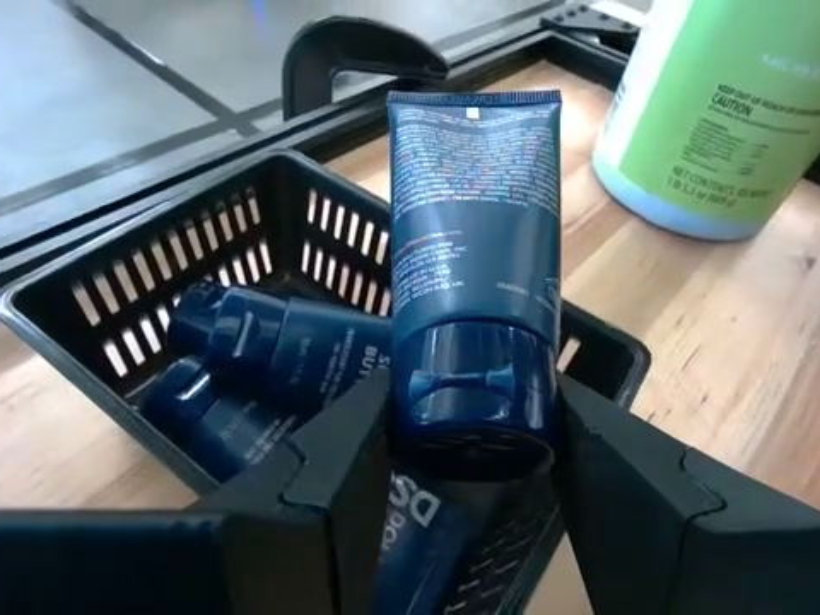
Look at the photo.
**Question:** To pan the camera from the dark blue printed tube near (475, 142) toward the tall pale-green cylinder near (752, 70), which way should it turn, left or right?
**Answer:** right

**Question:** If the arm picks up objects in order from the left of the image to the right, which does it grab first, the tall pale-green cylinder near (752, 70) or the dark blue printed tube near (475, 142)?
**Answer:** the dark blue printed tube

